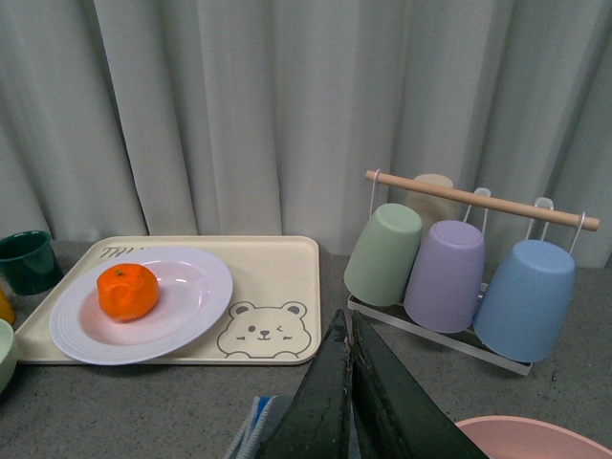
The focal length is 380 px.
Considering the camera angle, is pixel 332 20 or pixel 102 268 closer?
pixel 332 20

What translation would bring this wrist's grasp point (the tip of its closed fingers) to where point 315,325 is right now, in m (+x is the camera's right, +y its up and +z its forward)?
(0.003, -0.097, 0.397)

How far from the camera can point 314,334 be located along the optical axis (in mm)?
484

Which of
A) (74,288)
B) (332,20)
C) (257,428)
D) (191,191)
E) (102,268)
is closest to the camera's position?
(257,428)

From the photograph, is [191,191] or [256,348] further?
[191,191]

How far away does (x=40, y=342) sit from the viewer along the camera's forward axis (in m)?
0.466

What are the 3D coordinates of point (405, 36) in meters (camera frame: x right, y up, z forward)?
(0.133, 0.264, 0.506)

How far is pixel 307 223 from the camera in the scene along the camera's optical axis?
64.3 centimetres

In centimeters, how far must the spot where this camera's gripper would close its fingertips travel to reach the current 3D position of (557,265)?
32.6

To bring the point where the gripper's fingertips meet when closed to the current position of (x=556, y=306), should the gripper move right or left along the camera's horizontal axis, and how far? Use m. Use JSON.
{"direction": "right", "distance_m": 0.223}

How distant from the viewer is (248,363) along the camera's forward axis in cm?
43.6

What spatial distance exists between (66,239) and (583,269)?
898mm

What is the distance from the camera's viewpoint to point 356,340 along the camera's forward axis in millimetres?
86

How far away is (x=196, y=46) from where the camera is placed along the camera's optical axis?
1.662 feet

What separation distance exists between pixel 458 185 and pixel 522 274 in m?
0.248

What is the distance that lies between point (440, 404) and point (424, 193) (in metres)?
0.247

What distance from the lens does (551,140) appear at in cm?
52.0

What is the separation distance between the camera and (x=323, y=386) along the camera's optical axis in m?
0.071

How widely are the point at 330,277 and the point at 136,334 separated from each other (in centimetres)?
28.4

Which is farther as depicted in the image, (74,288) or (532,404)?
(74,288)

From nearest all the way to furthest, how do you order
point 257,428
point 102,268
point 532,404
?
point 257,428
point 532,404
point 102,268

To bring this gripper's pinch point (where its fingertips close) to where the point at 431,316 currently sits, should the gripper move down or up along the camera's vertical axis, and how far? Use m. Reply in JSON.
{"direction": "down", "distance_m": 0.066}

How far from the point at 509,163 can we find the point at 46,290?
72.8cm

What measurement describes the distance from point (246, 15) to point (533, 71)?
1.268 ft

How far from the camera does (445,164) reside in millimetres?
561

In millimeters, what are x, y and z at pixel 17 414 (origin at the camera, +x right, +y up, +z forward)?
(-299, -187, 391)

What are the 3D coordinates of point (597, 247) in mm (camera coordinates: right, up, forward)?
(463, -21, 600)
